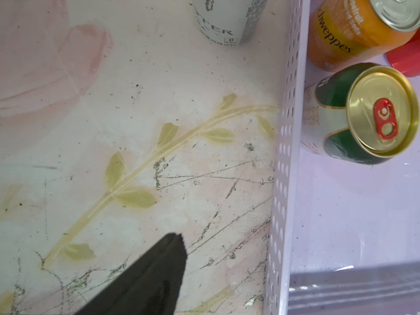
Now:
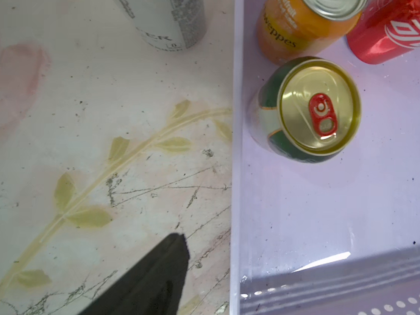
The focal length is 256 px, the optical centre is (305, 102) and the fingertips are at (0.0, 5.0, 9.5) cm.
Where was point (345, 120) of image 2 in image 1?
[403, 126]
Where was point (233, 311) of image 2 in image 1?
[283, 300]
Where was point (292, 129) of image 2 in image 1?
[357, 129]
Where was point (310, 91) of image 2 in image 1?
[375, 95]
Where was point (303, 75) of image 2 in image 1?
[369, 79]
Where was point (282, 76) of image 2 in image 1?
[350, 78]
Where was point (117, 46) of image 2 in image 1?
[174, 35]
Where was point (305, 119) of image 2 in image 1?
[369, 121]
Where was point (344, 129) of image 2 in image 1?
[401, 135]
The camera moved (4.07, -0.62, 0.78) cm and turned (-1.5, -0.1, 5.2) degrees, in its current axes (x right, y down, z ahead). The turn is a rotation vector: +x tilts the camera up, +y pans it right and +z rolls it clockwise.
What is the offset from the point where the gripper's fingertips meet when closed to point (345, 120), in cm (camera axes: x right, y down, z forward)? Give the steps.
In image 1: (403, 126)
Lens distortion: small
Without the rotation = (403, 126) rotated by (1.5, 0.1, -5.2) degrees = (405, 110)
Shift in x = 405 − 345 = 60 px
Pixels from centre = 405 − 305 = 100 px
Depth = (focal length × move right − pixels from centre × move ahead) ÷ shift = (256 × 4.07 − 100 × 0.78) ÷ 60 = (1041.92 − 78) ÷ 60 = 963.92 ÷ 60 = 16.1 cm
Right of the camera = (x − centre x) × depth ÷ focal length = (345 − 305) × 16.1 ÷ 256 = 2.5 cm
Down from the camera = (y − centre y) × depth ÷ focal length = (120 − 102) × 16.1 ÷ 256 = 1.1 cm
Offset = (right, down, depth) − fingertips = (2.5, 1.1, 16.1) − (0.0, 5.0, 9.5) = (2.5, -3.9, 6.6) cm
Between the fingers? no
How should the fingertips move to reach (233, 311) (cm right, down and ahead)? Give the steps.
In image 1: (283, 300)
Lens distortion: small
Without the rotation = (283, 300) rotated by (1.5, 0.1, -5.2) degrees = (301, 291)
Shift in x = 301 − 233 = 68 px
Pixels from centre = 301 − 305 = -4 px
Depth = (focal length × move right − pixels from centre × move ahead) ÷ shift = (256 × 4.07 − (-4) × 0.78) ÷ 68 = (1041.92 − (-3.12)) ÷ 68 = 1045.04 ÷ 68 = 15.4 cm
Right of the camera ≈ -4.3 cm
Down from the camera ≈ 11.9 cm
Offset = (right, down, depth) − fingertips = (-4.3, 11.9, 15.4) − (0.0, 5.0, 9.5) = (-4.3, 6.9, 5.9) cm
Between the fingers? no
